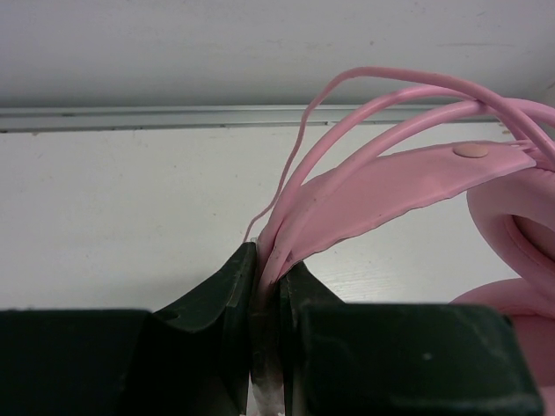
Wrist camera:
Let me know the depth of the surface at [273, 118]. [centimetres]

67.9 centimetres

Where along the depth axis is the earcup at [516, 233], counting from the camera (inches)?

6.7 inches

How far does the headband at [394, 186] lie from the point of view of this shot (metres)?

0.115 metres

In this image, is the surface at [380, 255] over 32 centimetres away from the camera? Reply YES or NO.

YES

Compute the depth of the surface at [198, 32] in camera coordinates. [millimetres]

518 millimetres

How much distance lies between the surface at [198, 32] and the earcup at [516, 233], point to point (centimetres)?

50.6 centimetres

